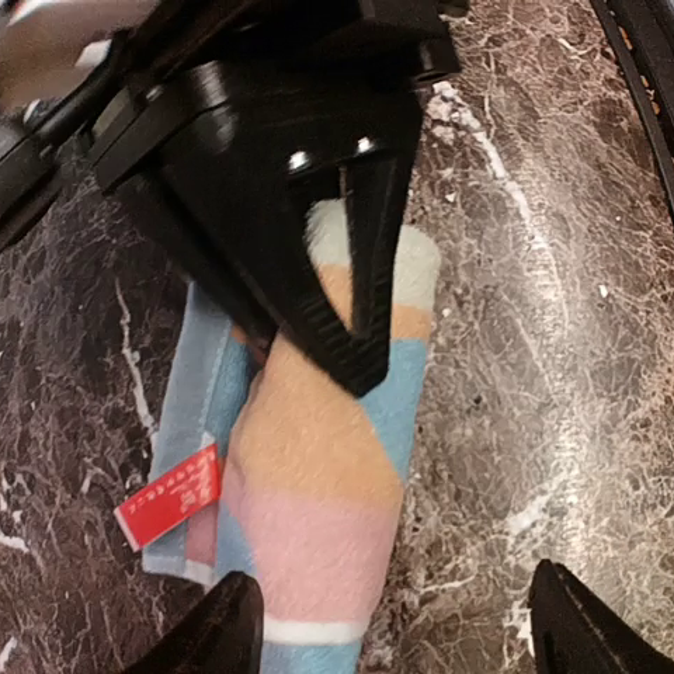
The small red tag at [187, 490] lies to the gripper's left.
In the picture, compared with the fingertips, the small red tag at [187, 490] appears higher.
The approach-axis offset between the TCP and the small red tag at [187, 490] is 3.9 cm.
